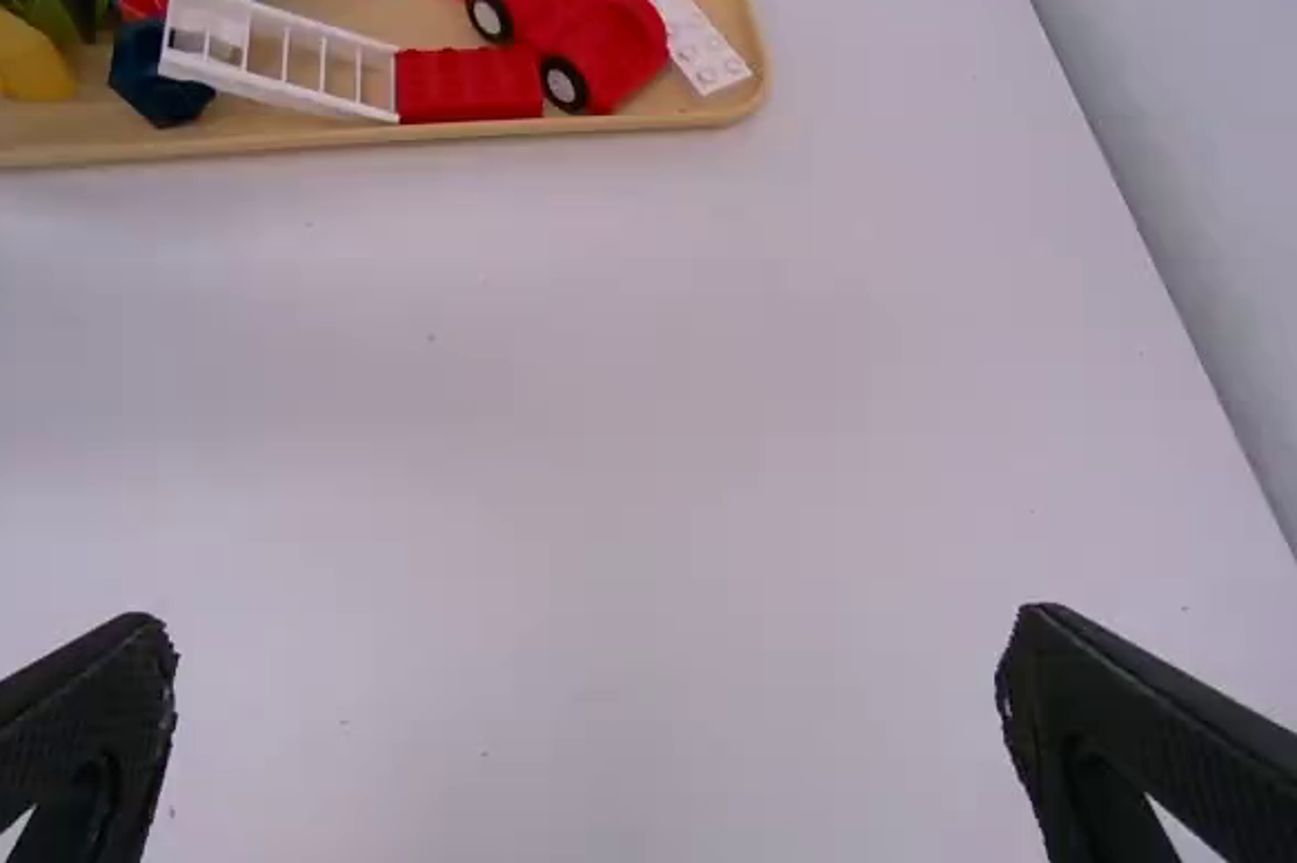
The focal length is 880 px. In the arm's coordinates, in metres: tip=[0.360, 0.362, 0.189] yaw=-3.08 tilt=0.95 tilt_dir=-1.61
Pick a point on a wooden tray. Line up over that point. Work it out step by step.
Wooden tray: at (730, 18)
Where the gripper would land: (504, 755)
Gap right in the image ≈ 0.101 m
Gap up in the image ≈ 0.343 m
Image right, in the arm's axes = (cos(yaw), sin(yaw)) = (cos(-3.08), sin(-3.08)) = (-0.998, -0.062)
Image up, in the arm's axes = (-sin(yaw), cos(yaw)) = (0.062, -0.998)
Move = gap right * image right + gap up * image up = 0.101 * (-0.998, -0.062) + 0.343 * (0.062, -0.998) = (-0.080, -0.349) m
Target = tip + move = (0.360, 0.362) + (-0.080, -0.349) = (0.280, 0.013) m
Distance to move = sqrt((-0.080)^2 + (-0.349)^2) = 0.358 m
Lined up to begin with (within 0.02 m)? 0.358 >= 0.02, so no
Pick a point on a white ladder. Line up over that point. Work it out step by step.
White ladder: at (285, 54)
Where the gripper would land: (504, 755)
Gap right in the image ≈ -0.108 m
Gap up in the image ≈ 0.275 m
Image right, in the arm's axes = (cos(yaw), sin(yaw)) = (cos(-3.08), sin(-3.08)) = (-0.998, -0.062)
Image up, in the arm's axes = (-sin(yaw), cos(yaw)) = (0.062, -0.998)
Move = gap right * image right + gap up * image up = -0.108 * (-0.998, -0.062) + 0.275 * (0.062, -0.998) = (0.125, -0.268) m
Target = tip + move = (0.360, 0.362) + (0.125, -0.268) = (0.485, 0.094) m
Distance to move = sqrt(0.125^2 + (-0.268)^2) = 0.296 m
Lined up to begin with (within 0.02 m)? 0.296 >= 0.02, so no
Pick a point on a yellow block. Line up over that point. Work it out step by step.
Yellow block: at (3, 45)
Where the gripper would land: (504, 755)
Gap right in the image ≈ -0.218 m
Gap up in the image ≈ 0.261 m
Image right, in the arm's axes = (cos(yaw), sin(yaw)) = (cos(-3.08), sin(-3.08)) = (-0.998, -0.062)
Image up, in the arm's axes = (-sin(yaw), cos(yaw)) = (0.062, -0.998)
Move = gap right * image right + gap up * image up = -0.218 * (-0.998, -0.062) + 0.261 * (0.062, -0.998) = (0.234, -0.247) m
Target = tip + move = (0.360, 0.362) + (0.234, -0.247) = (0.594, 0.115) m
Distance to move = sqrt(0.234^2 + (-0.247)^2) = 0.340 m
Lined up to begin with (within 0.02 m)? 0.340 >= 0.02, so no
